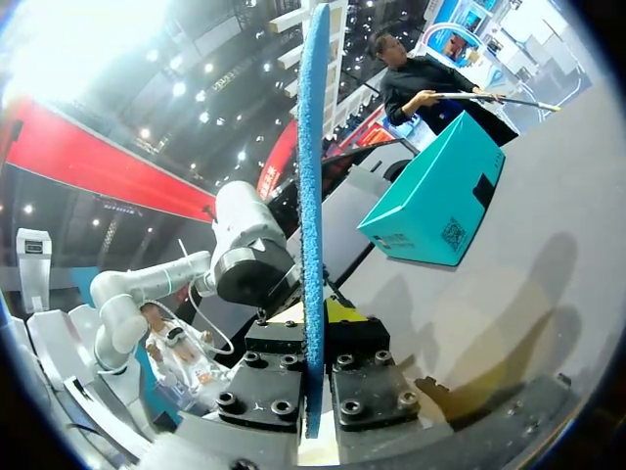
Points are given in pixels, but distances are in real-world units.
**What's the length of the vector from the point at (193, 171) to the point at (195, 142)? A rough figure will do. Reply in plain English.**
distance from the point at (193, 171) to the point at (195, 142) is roughly 95 cm

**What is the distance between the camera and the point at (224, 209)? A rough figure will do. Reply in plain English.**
The distance between the lens and the point at (224, 209) is 35 cm.

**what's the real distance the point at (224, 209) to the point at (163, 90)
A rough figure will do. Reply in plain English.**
The point at (163, 90) lies at a distance from the point at (224, 209) of about 588 cm.

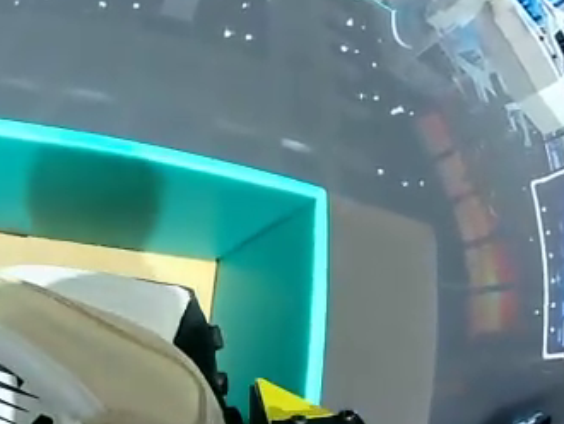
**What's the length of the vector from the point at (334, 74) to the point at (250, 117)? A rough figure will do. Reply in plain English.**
distance from the point at (334, 74) to the point at (250, 117) is roughly 15 cm

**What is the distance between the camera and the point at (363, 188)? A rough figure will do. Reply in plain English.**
The distance between the lens and the point at (363, 188) is 39 cm.

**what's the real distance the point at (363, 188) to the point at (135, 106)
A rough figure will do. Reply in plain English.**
The point at (135, 106) lies at a distance from the point at (363, 188) of about 25 cm.

